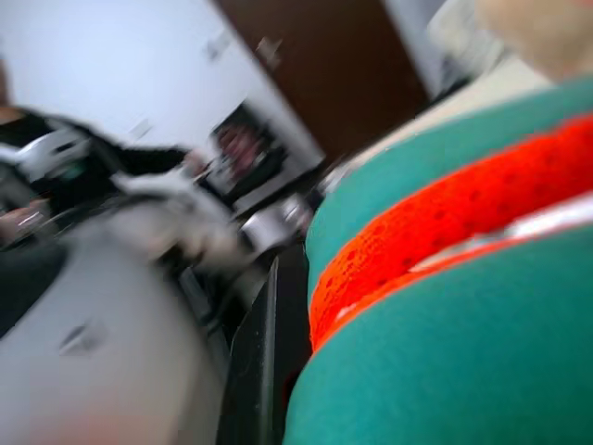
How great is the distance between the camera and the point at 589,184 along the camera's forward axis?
0.077m

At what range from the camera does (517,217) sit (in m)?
0.075

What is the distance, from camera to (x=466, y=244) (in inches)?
2.89

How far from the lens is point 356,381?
0.179ft

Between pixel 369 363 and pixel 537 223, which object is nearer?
pixel 369 363

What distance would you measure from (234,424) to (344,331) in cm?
2.4

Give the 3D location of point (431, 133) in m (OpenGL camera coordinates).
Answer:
(0.033, 0.021, -0.086)

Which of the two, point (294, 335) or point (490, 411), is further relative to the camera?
point (294, 335)

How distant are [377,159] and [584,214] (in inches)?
2.17

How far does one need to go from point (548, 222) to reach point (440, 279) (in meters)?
0.046

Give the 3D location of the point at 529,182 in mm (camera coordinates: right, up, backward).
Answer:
(48, 8, -74)

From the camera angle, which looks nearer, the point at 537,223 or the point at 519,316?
the point at 519,316

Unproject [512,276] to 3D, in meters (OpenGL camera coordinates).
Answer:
(0.035, -0.009, -0.058)

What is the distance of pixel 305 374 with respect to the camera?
6.2cm

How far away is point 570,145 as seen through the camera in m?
0.076

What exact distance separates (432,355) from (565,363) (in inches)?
0.69

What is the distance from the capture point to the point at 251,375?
6.4 cm

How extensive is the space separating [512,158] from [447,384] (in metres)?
0.049

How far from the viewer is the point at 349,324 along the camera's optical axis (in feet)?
0.208

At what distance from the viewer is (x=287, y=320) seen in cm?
6.8
